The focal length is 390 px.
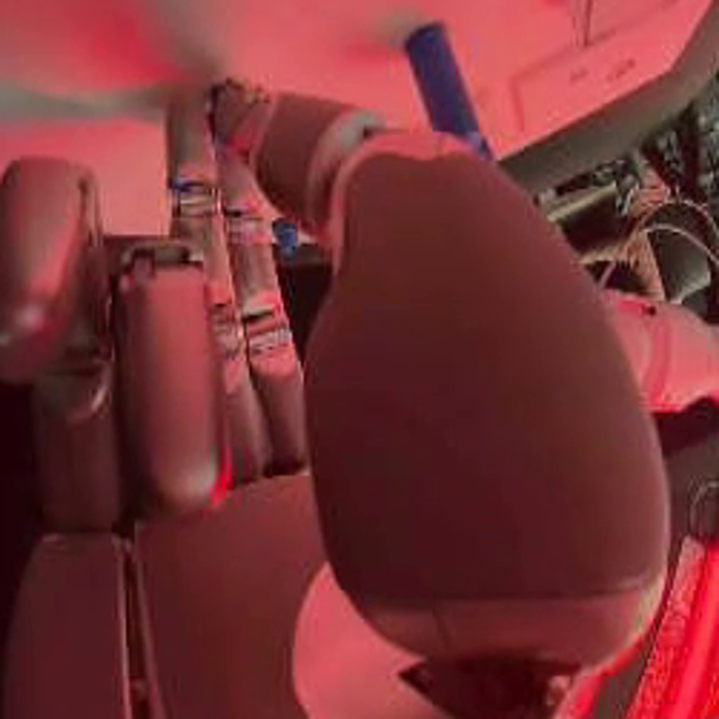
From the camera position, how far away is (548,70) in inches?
7.11

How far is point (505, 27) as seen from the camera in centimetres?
13.2

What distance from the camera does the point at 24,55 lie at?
6.1 centimetres

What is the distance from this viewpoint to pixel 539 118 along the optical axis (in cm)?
25.4

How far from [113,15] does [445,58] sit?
103 mm

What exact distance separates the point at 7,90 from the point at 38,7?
29 mm

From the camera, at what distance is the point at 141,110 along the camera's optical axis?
104 millimetres

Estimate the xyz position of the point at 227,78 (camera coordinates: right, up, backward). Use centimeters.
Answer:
(-4.4, 7.3, -10.7)

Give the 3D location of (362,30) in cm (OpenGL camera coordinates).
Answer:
(0.2, 8.8, -10.9)

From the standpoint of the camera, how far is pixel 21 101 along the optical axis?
0.07 metres

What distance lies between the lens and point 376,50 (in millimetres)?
122

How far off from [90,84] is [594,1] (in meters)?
0.18

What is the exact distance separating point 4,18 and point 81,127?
0.158 feet

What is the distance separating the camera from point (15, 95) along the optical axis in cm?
7.1

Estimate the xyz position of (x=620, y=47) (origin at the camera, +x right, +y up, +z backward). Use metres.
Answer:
(0.169, 0.144, -0.175)

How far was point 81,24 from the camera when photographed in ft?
0.21
